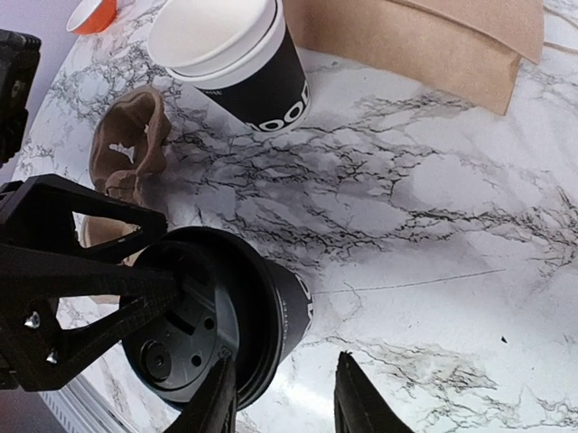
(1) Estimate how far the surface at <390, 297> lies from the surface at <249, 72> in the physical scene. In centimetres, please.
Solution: approximately 17.4 cm
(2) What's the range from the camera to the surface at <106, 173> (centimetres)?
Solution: approximately 29.4 cm
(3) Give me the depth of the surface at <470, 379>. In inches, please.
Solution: approximately 6.7 in
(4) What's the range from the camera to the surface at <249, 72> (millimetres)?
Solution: approximately 169 mm
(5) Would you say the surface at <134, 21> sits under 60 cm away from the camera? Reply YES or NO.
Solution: YES
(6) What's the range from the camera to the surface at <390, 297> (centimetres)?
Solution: approximately 20.6 cm
